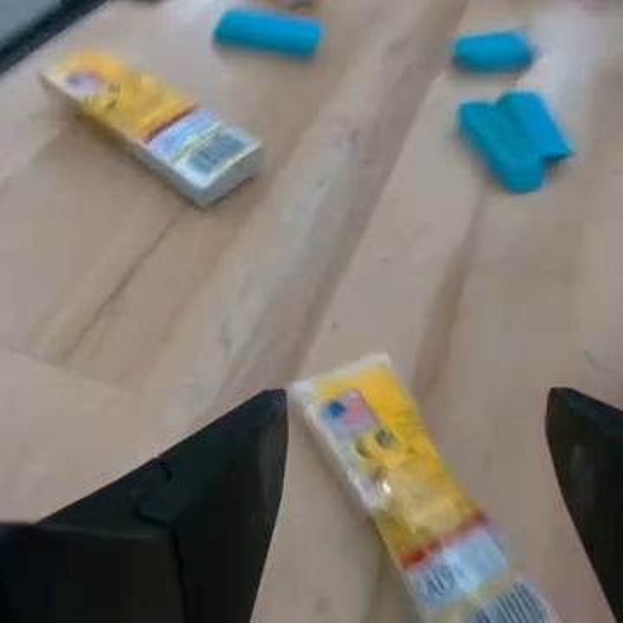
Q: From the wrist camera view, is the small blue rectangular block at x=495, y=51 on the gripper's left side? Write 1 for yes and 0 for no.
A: 0
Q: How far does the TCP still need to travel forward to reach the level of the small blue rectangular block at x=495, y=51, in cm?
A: 26.7 centimetres.
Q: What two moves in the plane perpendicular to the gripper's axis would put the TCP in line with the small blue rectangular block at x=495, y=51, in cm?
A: Right by 6.8 centimetres, up by 8.6 centimetres.
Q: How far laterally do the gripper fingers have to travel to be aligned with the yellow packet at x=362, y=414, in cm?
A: Left by 1.0 centimetres.
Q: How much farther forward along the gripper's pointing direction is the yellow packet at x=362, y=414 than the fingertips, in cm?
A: 5.0 centimetres.
